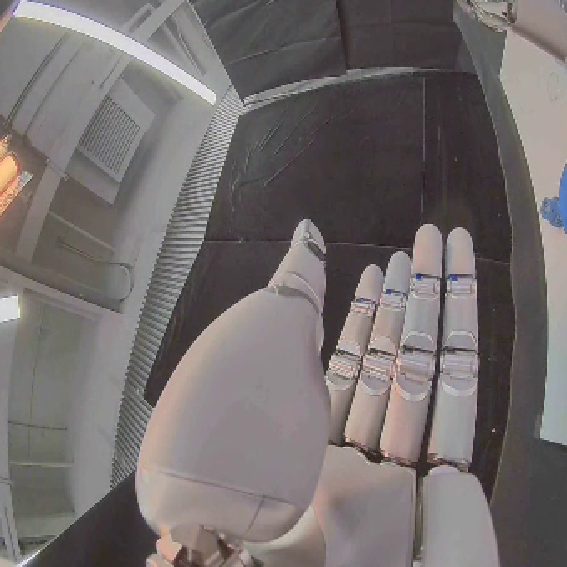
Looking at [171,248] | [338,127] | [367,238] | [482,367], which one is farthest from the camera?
[171,248]

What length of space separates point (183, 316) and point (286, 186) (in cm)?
73.0

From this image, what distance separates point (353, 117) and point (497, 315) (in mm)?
835

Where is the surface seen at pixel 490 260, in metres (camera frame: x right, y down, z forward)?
(0.614, -0.074, 0.498)

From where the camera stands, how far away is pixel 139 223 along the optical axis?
68.50 inches

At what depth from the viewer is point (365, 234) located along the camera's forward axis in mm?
719

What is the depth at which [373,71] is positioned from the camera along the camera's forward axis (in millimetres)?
922

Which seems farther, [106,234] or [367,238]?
[106,234]

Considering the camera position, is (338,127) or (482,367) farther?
(338,127)

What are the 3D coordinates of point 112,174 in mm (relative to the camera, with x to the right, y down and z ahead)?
(-1609, -855, 1725)

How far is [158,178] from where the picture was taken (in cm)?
180.4

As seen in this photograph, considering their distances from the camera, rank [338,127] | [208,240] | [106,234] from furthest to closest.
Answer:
1. [106,234]
2. [208,240]
3. [338,127]

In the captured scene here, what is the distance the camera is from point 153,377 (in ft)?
3.635

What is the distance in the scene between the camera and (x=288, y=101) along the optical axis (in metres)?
1.156

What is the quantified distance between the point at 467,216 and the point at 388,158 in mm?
332

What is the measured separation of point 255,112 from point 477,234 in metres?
1.322

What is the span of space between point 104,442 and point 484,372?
231.0 cm

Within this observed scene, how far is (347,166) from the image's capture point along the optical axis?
0.828 metres

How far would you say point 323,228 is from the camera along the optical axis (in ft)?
2.647

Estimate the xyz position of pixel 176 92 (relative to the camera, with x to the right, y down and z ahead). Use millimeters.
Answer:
(-1178, -1691, 2035)

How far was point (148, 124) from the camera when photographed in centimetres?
188.8

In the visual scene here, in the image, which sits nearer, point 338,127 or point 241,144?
point 338,127

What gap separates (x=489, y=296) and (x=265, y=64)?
1.345 metres
